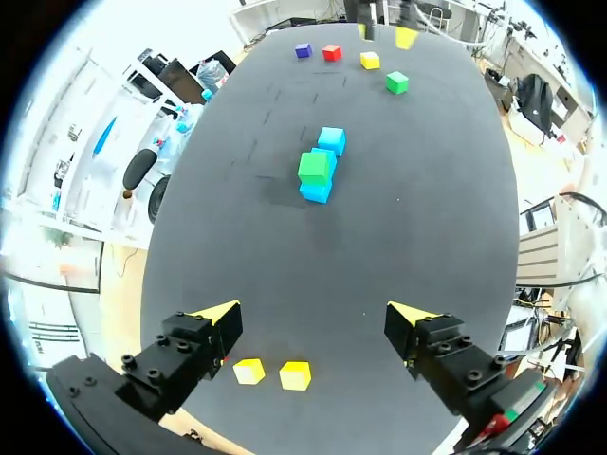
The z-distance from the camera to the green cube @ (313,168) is 0.21 metres.
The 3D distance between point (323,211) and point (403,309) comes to 0.19 metres.
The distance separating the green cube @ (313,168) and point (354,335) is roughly 0.20 metres.
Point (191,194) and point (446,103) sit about 0.51 metres from each other.
